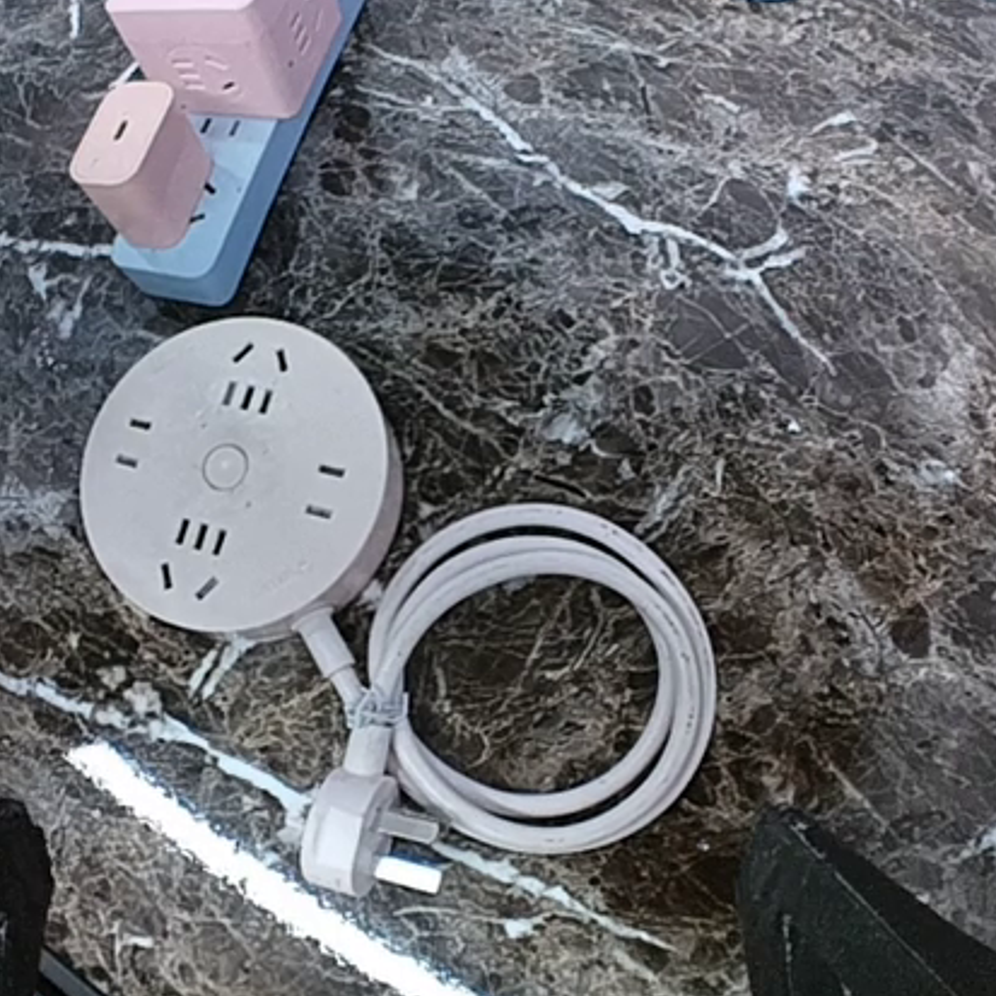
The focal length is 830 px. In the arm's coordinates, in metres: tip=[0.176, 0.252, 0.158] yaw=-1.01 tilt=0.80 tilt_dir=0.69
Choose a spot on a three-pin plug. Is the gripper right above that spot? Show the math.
Three-pin plug: at (362, 840)
Spot straight below the gripper: (463, 787)
Error right in the picture ≈ -0.026 m
Error up in the picture ≈ -0.013 m
Picture right, in the arm's axes = (cos(yaw), sin(yaw)) = (cos(-1.01), sin(-1.01)) = (0.532, -0.847)
Picture up, in the arm's axes = (-sin(yaw), cos(yaw)) = (0.847, 0.532)
Move = error right × picture right + error up × picture up = -0.026 × (0.532, -0.847) + (-0.013) × (0.847, 0.532) = (-0.025, 0.015) m
Goal = tip + move = (0.176, 0.252) + (-0.025, 0.015) = (0.151, 0.267) m
Length of the move = √((-0.025)² + 0.015²) = 0.029 m
Lined up (within 0.02 m)? 0.029 ≥ 0.02, so no
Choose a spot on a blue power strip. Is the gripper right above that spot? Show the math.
Blue power strip: at (232, 201)
Spot straight below the gripper: (463, 787)
Error right in the picture ≈ -0.075 m
Error up in the picture ≈ 0.193 m
Picture right, in the arm's axes = (cos(yaw), sin(yaw)) = (cos(-1.01), sin(-1.01)) = (0.532, -0.847)
Picture up, in the arm's axes = (-sin(yaw), cos(yaw)) = (0.847, 0.532)
Move = error right × picture right + error up × picture up = -0.075 × (0.532, -0.847) + 0.193 × (0.847, 0.532) = (0.124, 0.166) m
Goal = tip + move = (0.176, 0.252) + (0.124, 0.166) = (0.300, 0.418) m
Length of the move = √(0.124² + 0.166²) = 0.207 m
Lined up (within 0.02 m)? 0.207 ≥ 0.02, so no
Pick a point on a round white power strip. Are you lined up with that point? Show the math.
Round white power strip: at (242, 473)
Spot straight below the gripper: (463, 787)
Error right in the picture ≈ -0.063 m
Error up in the picture ≈ 0.092 m
Picture right, in the arm's axes = (cos(yaw), sin(yaw)) = (cos(-1.01), sin(-1.01)) = (0.532, -0.847)
Picture up, in the arm's axes = (-sin(yaw), cos(yaw)) = (0.847, 0.532)
Move = error right × picture right + error up × picture up = -0.063 × (0.532, -0.847) + 0.092 × (0.847, 0.532) = (0.044, 0.102) m
Goal = tip + move = (0.176, 0.252) + (0.044, 0.102) = (0.220, 0.354) m
Length of the move = √(0.044² + 0.102²) = 0.111 m
Lined up (within 0.02 m)? 0.111 ≥ 0.02, so no
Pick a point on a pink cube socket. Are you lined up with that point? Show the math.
Pink cube socket: at (220, 3)
Spot straight below the gripper: (463, 787)
Error right in the picture ≈ -0.065 m
Error up in the picture ≈ 0.230 m
Picture right, in the arm's axes = (cos(yaw), sin(yaw)) = (cos(-1.01), sin(-1.01)) = (0.532, -0.847)
Picture up, in the arm's axes = (-sin(yaw), cos(yaw)) = (0.847, 0.532)
Move = error right × picture right + error up × picture up = -0.065 × (0.532, -0.847) + 0.230 × (0.847, 0.532) = (0.160, 0.177) m
Goal = tip + move = (0.176, 0.252) + (0.160, 0.177) = (0.336, 0.429) m
Length of the move = √(0.160² + 0.177²) = 0.239 m
Lined up (within 0.02 m)? 0.239 ≥ 0.02, so no
